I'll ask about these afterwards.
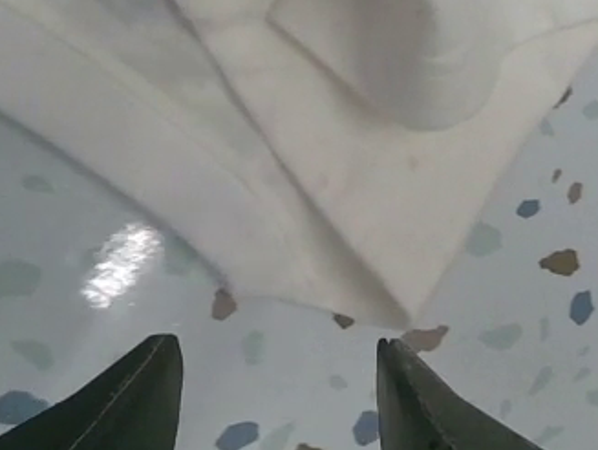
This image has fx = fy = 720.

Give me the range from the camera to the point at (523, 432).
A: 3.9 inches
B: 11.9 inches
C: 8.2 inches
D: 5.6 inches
B

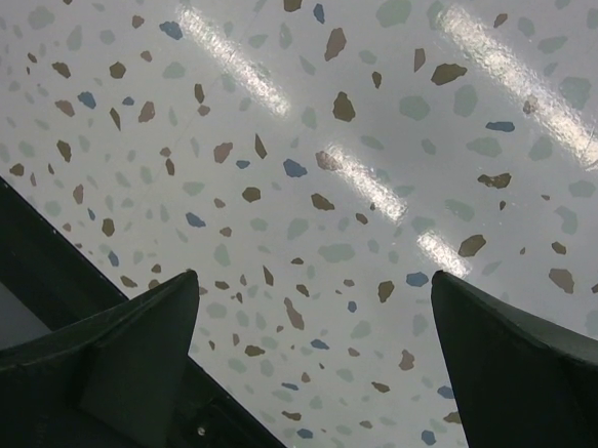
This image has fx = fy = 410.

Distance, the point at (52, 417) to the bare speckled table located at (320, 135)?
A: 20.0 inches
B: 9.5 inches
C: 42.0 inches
B

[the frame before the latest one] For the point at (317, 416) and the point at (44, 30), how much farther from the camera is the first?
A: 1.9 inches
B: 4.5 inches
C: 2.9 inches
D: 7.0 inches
C

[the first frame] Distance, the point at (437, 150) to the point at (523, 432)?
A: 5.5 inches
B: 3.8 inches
A

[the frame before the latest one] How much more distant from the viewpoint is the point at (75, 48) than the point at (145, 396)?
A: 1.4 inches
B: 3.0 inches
B

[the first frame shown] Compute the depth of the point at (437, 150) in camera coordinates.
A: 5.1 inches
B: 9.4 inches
B

